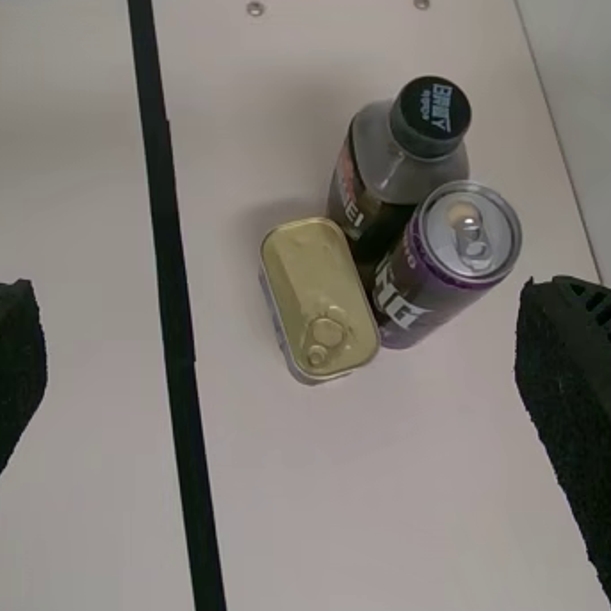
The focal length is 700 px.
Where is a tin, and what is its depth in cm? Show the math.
Pixel: (317, 296)
Edge pixels: (291, 221), (342, 375)
Span in pixels = sqrt((342 - 291)^2 + (375 - 221)^2) = 162 px
Actual span ≈ 10.2 cm
Depth = focal length * actual span / span in pixels = 700 * 10.2 / 162 = 44.1 cm
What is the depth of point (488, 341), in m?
0.495
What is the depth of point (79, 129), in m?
0.497
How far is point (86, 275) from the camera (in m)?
0.463
